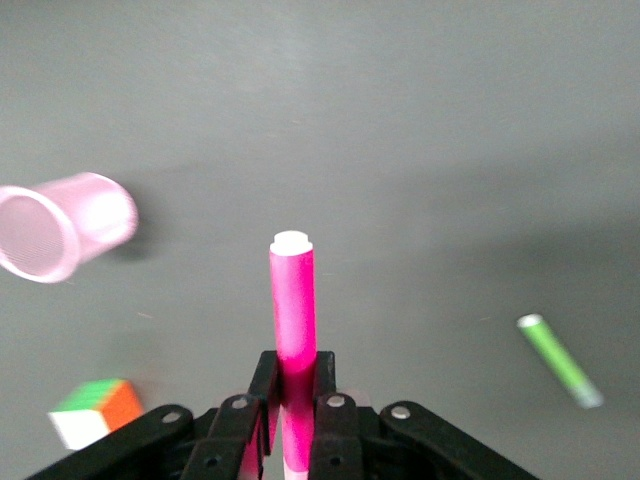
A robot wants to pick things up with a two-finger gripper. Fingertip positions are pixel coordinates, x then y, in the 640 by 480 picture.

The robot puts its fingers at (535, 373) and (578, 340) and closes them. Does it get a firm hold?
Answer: Yes

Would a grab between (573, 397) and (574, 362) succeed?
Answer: No

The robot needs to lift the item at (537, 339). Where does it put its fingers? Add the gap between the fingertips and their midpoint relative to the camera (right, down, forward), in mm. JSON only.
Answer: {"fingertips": [[544, 369], [576, 354]], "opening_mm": 36, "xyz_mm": [256, 128, 416]}

